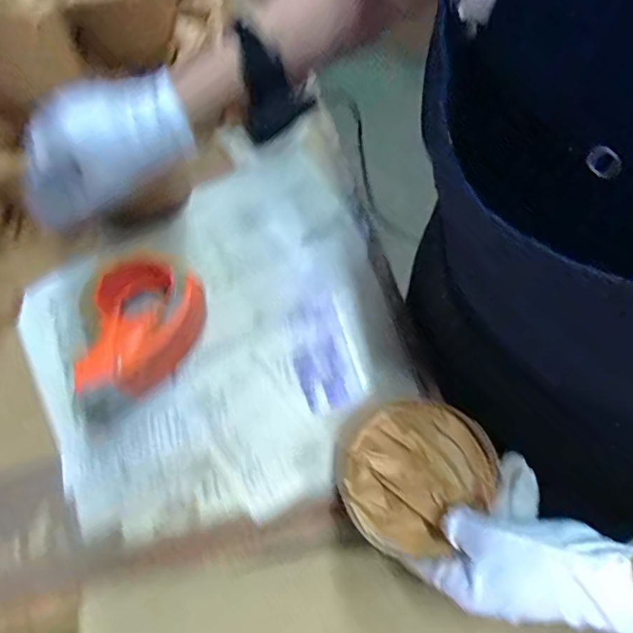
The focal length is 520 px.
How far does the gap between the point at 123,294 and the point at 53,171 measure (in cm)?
13.5

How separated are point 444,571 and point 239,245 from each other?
0.397 m

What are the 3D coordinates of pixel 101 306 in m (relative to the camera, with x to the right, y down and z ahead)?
(-0.214, -0.010, 0.525)

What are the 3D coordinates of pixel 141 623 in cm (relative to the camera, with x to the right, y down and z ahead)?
(-13.7, 24.0, 41.6)

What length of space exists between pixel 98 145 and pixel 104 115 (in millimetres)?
33

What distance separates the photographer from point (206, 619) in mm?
424

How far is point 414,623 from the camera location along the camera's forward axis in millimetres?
428

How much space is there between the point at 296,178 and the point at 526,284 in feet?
0.988

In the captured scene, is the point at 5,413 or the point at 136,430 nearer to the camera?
the point at 136,430

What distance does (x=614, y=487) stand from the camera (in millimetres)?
541

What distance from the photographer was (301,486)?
47.9cm

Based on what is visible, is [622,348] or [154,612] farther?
[622,348]

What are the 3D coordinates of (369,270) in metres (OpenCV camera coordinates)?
(0.059, -0.051, 0.578)

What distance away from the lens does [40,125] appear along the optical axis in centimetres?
42.4

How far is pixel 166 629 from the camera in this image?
417mm

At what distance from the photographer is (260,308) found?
1.848 feet

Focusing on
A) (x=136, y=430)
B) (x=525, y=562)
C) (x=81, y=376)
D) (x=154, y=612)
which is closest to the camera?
(x=525, y=562)

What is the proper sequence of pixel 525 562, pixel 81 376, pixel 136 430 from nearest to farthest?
pixel 525 562, pixel 81 376, pixel 136 430

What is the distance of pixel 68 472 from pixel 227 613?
7.74 inches

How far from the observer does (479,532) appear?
325mm

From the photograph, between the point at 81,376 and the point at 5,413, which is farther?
the point at 5,413

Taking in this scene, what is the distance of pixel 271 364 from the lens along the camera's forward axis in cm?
53.8

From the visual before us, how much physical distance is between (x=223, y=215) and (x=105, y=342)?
0.216 m
